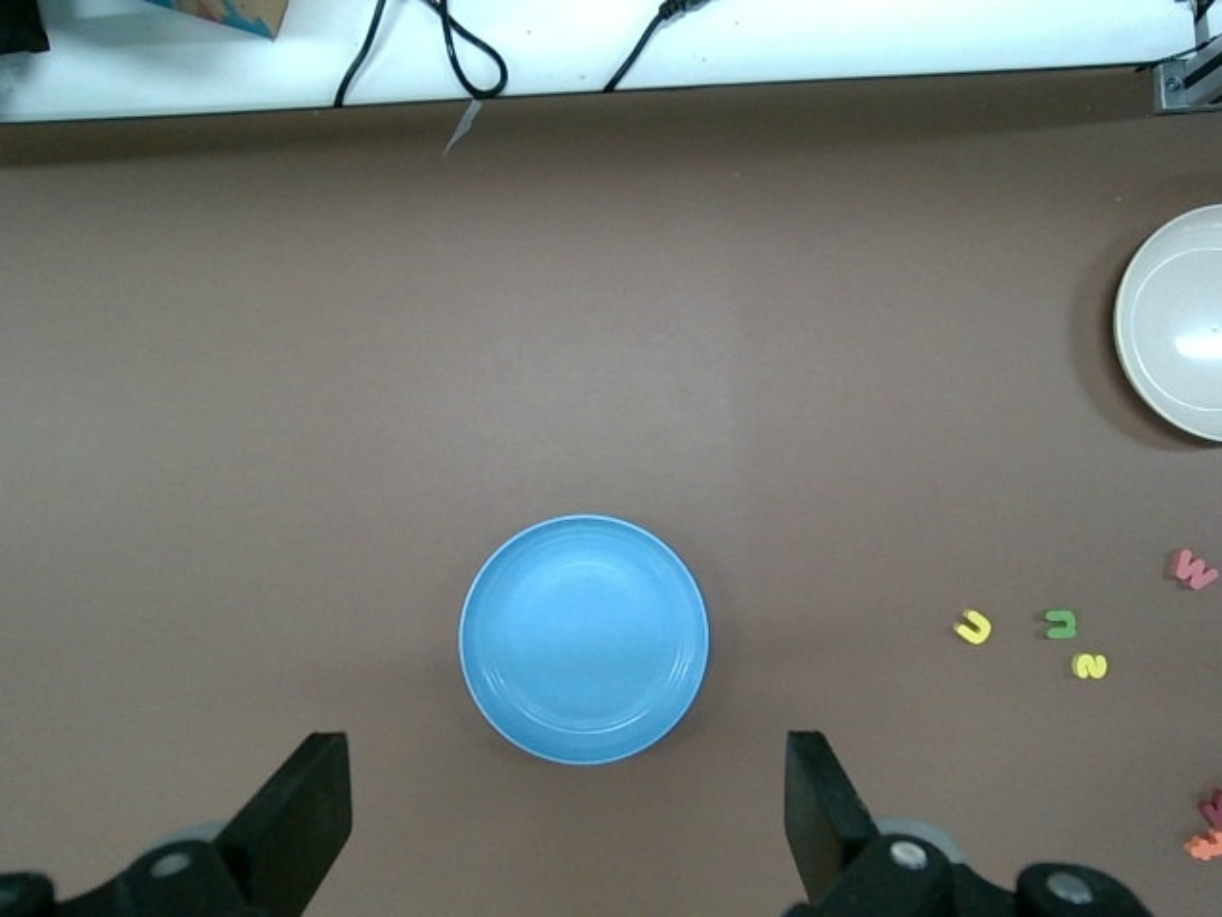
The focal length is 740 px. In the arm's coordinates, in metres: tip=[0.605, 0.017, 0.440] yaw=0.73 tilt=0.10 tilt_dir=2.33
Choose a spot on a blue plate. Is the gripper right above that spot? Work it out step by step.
Blue plate: at (583, 631)
Spot straight below the gripper: (608, 548)
Offset right in the picture ≈ -0.021 m
Offset up in the picture ≈ -0.067 m
Picture right, in the arm's axes = (cos(yaw), sin(yaw)) = (cos(0.73), sin(0.73)) = (0.745, 0.667)
Picture up, in the arm's axes = (-sin(yaw), cos(yaw)) = (-0.667, 0.745)
Move = offset right × picture right + offset up × picture up = -0.021 × (0.745, 0.667) + (-0.067) × (-0.667, 0.745) = (0.029, -0.064) m
Goal = tip + move = (0.605, 0.017) + (0.029, -0.064) = (0.634, -0.047) m
Length of the move = √(0.029² + (-0.064)²) = 0.070 m
Lined up (within 0.02 m)? 0.070 ≥ 0.02, so no
